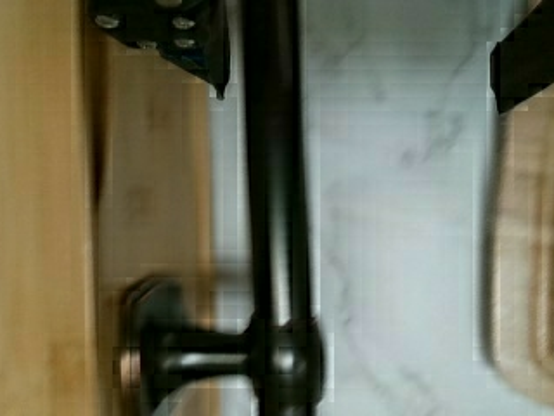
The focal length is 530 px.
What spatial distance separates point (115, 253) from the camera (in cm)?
16.2

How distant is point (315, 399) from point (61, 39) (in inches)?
5.35

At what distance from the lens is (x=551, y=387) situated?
235 mm

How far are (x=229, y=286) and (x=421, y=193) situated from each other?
4.12 inches

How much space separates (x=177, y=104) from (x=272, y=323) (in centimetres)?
10.4

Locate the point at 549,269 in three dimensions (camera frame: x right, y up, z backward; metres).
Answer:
(0.115, -0.026, -0.233)

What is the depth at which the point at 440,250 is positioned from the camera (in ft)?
0.841

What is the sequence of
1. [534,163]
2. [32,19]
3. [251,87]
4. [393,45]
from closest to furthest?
[32,19], [251,87], [534,163], [393,45]

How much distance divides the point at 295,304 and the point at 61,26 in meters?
0.109

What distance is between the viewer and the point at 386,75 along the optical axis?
0.258m

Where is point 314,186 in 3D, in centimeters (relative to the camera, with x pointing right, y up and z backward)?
(1.8, 1.1, -26.5)

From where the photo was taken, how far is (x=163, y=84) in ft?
0.690

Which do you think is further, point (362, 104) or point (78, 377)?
point (362, 104)

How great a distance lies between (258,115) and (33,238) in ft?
0.259

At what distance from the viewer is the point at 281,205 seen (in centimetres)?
17.7

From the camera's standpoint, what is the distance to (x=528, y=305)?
0.770 ft

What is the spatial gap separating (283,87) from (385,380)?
160mm

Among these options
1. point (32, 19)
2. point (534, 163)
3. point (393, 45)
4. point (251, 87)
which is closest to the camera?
point (32, 19)

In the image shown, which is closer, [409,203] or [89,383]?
[89,383]

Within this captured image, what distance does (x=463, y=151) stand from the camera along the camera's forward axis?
0.253 m

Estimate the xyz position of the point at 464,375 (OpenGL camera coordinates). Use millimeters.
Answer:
(88, -78, -257)

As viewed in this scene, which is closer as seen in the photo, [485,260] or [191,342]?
[191,342]

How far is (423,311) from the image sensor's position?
0.259 meters
